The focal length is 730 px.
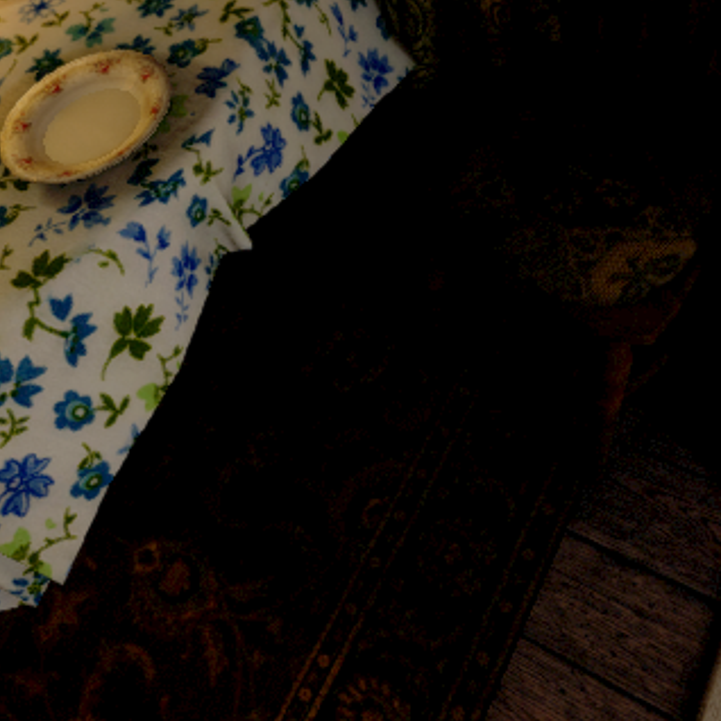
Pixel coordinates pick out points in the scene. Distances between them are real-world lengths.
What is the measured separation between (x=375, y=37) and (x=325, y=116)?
0.24 m

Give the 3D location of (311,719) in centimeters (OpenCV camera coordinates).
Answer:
(-11, 69, 148)

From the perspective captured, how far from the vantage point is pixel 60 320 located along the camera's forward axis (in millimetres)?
1025

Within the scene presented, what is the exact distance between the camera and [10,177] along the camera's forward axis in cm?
111

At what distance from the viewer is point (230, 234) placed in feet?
3.94

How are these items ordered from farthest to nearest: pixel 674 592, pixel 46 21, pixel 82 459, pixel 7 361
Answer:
1. pixel 674 592
2. pixel 46 21
3. pixel 82 459
4. pixel 7 361

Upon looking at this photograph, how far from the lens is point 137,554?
1693 millimetres

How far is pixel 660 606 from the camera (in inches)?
58.9

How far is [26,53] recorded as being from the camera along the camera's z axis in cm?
127

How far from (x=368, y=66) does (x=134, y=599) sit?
4.17 feet

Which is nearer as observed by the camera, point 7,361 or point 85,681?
point 7,361

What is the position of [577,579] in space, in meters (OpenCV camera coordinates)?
(0.42, 0.43, 1.54)

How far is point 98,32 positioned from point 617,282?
1007 mm

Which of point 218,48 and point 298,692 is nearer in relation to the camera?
point 218,48

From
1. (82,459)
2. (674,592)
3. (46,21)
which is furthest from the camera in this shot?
(674,592)

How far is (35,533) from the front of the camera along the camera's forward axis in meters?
1.08

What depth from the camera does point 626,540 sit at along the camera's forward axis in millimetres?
1560

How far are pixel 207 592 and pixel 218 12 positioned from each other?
1.20 metres

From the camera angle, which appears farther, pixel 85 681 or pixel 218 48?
pixel 85 681

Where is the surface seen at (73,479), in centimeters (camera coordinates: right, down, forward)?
(-46, 18, 112)

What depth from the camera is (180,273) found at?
3.70 feet

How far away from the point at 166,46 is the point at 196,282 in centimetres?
42

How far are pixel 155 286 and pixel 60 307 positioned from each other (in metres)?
0.15
